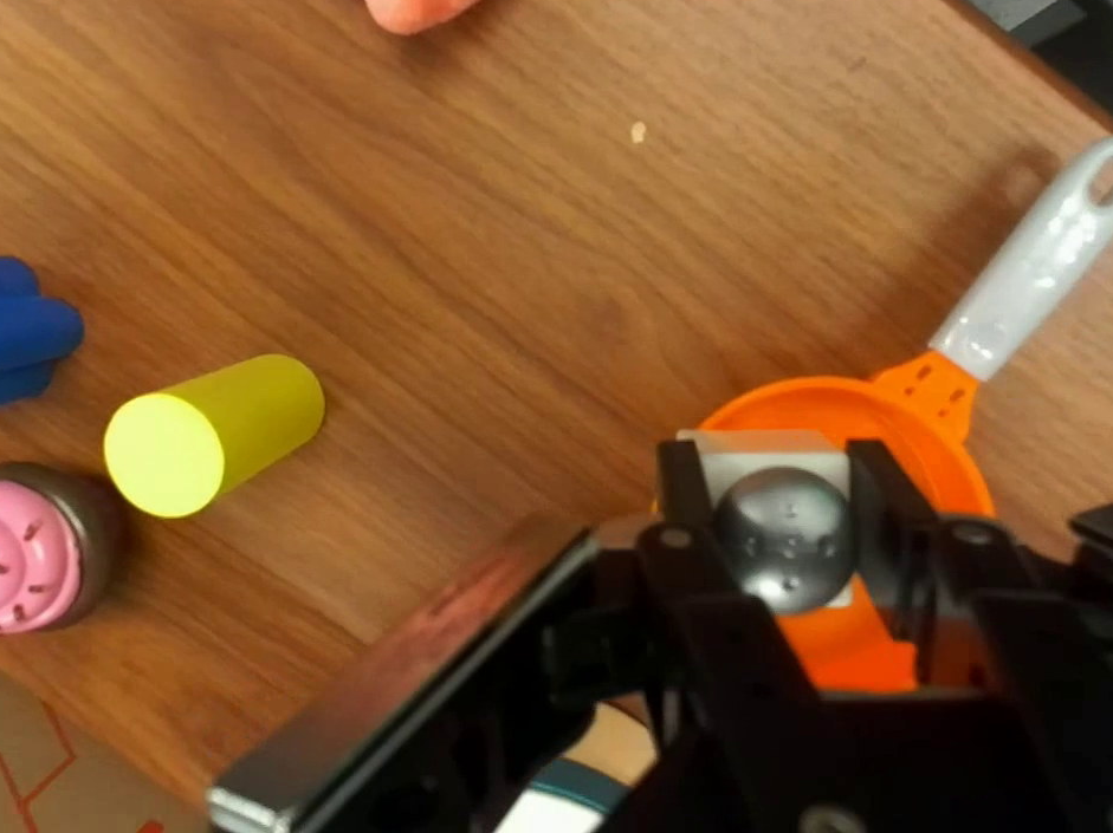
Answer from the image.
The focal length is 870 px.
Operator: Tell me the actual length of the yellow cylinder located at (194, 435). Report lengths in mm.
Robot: Maybe 62mm.
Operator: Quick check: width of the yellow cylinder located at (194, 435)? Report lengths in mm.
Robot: Probably around 30mm.
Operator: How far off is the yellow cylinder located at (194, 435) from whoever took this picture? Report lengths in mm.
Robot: It's 208mm away.
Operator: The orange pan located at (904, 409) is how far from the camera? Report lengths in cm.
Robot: About 22.0cm.
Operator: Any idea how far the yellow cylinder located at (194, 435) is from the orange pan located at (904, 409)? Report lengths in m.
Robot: ~0.174m
